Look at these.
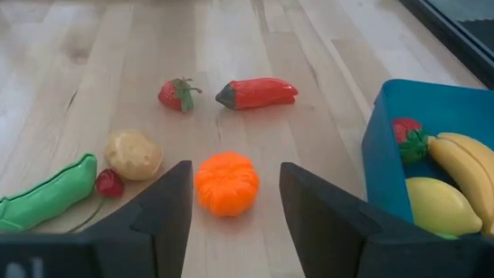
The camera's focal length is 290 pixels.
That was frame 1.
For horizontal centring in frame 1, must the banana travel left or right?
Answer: left
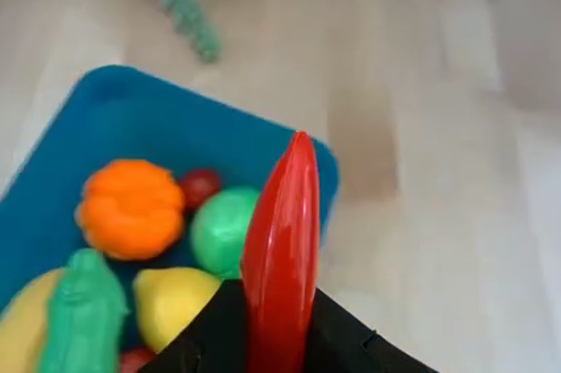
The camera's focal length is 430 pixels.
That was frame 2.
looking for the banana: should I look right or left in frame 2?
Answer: left
